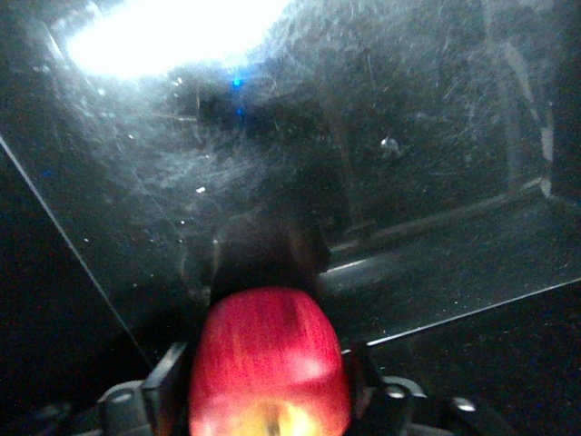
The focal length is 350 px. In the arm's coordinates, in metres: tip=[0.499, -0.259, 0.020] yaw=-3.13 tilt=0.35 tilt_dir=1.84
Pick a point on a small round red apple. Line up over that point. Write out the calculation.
Small round red apple: at (269, 363)
Going straight down, the gripper lands at: (269, 318)
Error right in the image ≈ -0.001 m
Error up in the image ≈ 0.027 m, after correcting for the viewing angle (in raw pixels, the point is below the landing spot)
Image right, in the arm's axes = (cos(yaw), sin(yaw)) = (cos(-3.13), sin(-3.13)) = (-1.000, -0.012)
Image up, in the arm's axes = (-sin(yaw), cos(yaw)) = (0.012, -1.000)
Move = error right · image right + error up · image up = -0.001 · (-1.000, -0.012) + 0.027 · (0.012, -1.000) = (0.001, -0.027) m
New position = tip + move = (0.499, -0.259) + (0.001, -0.027) = (0.500, -0.286) m
Length of the move = √(0.001² + (-0.027)²) = 0.027 m
Lined up to begin with (within 0.02 m)? 0.027 ≥ 0.02, so no
